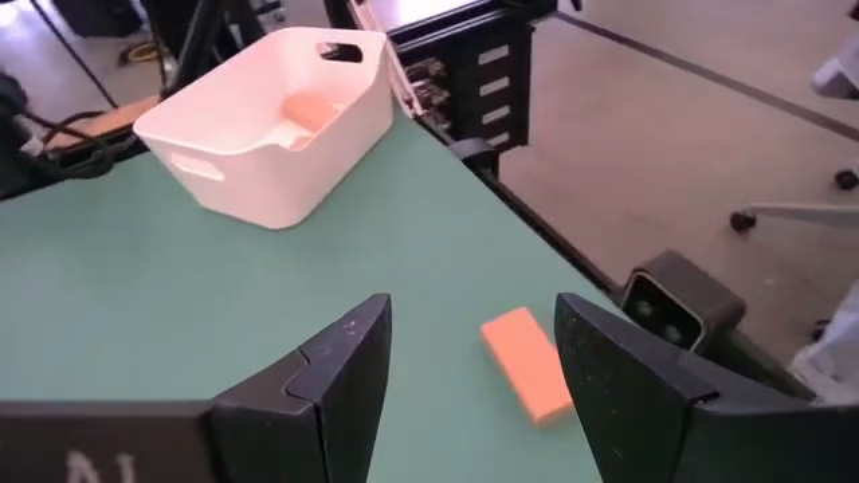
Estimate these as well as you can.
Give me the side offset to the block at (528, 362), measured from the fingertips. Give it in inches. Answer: Roughly 1.6 in right.
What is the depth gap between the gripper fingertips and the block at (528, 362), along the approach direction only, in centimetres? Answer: 10.0 cm from the fingertips.
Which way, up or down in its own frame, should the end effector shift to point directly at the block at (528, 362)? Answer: Go down.
